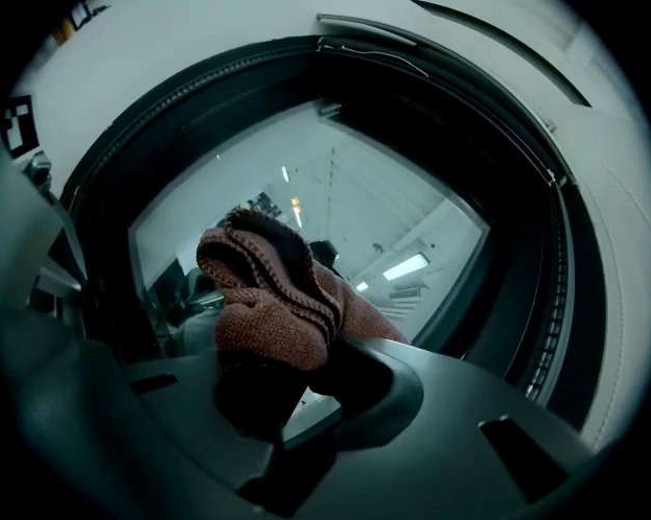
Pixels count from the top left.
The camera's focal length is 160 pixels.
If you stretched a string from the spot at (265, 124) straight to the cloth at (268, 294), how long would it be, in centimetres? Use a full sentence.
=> Measured point to point, the spot at (265, 124) and the cloth at (268, 294) are 56.1 centimeters apart.
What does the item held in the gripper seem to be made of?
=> It seems to be made of a soft, textured woven fabric.
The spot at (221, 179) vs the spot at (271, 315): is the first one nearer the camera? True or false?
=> False.
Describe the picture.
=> A fisheye view shows a gripper holding a folded cloth in front of a reflective, glass-like panel with a dark frame, set in a pale surround.
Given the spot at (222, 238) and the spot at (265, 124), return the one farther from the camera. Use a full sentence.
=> Of the spot at (222, 238) and the spot at (265, 124), the more distant from the viewpoint is the spot at (265, 124).
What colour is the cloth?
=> Reddish brown
